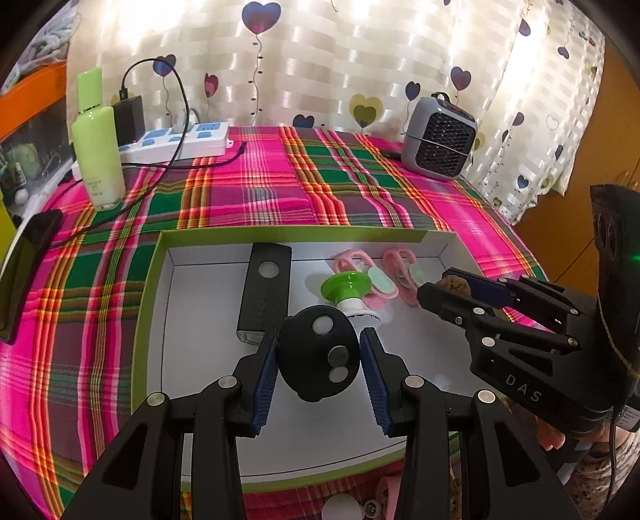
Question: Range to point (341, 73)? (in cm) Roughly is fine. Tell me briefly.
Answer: Seen from the camera, point (341, 73) lies at a depth of 35 cm.

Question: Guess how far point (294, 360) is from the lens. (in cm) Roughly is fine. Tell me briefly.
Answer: Along the camera's viewing axis, point (294, 360) is 10 cm out.

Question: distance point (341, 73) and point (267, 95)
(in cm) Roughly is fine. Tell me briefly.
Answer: The Euclidean distance from point (341, 73) to point (267, 95) measures 15 cm.

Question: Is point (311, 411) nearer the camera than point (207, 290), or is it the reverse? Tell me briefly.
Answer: Of point (311, 411) and point (207, 290), the shallower in depth is point (311, 411).

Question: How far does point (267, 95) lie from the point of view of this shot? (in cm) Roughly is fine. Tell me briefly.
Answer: Relative to the camera, point (267, 95) sits at a depth of 35 cm.

